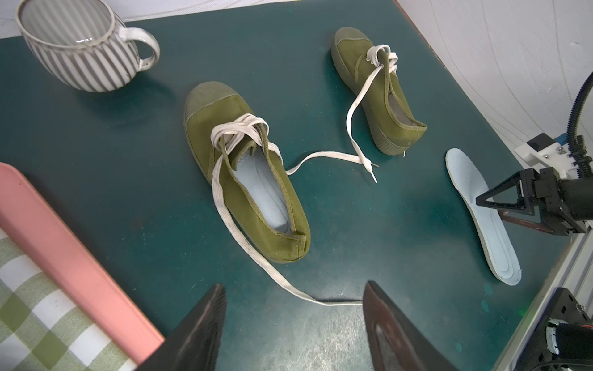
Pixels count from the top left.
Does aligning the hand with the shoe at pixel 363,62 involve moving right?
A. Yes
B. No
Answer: A.
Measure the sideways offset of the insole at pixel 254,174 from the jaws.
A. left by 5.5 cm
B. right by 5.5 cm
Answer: A.
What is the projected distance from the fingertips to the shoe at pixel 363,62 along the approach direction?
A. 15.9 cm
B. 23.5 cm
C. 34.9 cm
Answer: C.
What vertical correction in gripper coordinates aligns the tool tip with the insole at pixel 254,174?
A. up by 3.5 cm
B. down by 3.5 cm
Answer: B.
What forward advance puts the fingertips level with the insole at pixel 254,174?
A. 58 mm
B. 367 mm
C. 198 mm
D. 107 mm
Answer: C.
